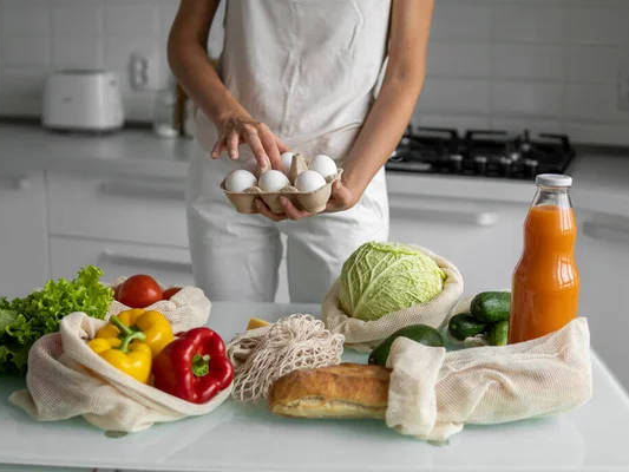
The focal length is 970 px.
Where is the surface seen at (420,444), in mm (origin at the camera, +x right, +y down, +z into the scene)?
(126, 248, 1156)

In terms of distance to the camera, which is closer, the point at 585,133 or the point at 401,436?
the point at 401,436

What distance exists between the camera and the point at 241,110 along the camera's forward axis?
1764mm

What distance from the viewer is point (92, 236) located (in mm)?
2826

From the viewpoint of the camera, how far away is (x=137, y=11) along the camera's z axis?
3.21m

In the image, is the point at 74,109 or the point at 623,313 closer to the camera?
the point at 623,313

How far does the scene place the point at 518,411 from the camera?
3.90 ft

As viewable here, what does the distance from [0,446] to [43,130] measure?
2270 millimetres

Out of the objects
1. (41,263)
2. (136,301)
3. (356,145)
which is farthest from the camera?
(41,263)

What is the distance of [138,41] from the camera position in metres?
3.24

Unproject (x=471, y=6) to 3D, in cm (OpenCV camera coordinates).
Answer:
(48, -70, 294)

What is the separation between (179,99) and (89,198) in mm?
489

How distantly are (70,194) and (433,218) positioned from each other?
1058 millimetres

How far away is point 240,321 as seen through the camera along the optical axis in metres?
1.57

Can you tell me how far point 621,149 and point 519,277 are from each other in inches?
67.8

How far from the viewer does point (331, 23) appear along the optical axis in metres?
1.87

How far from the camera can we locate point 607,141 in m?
2.93

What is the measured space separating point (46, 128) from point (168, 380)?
7.15 ft

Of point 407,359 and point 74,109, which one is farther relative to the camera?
point 74,109

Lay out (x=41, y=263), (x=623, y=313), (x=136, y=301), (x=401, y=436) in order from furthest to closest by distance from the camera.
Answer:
(x=41, y=263), (x=623, y=313), (x=136, y=301), (x=401, y=436)

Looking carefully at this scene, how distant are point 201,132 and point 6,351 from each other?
2.44 feet

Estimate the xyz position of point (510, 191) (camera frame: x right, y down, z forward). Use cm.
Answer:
(49, -11, 245)

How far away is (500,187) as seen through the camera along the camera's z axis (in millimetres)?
2453
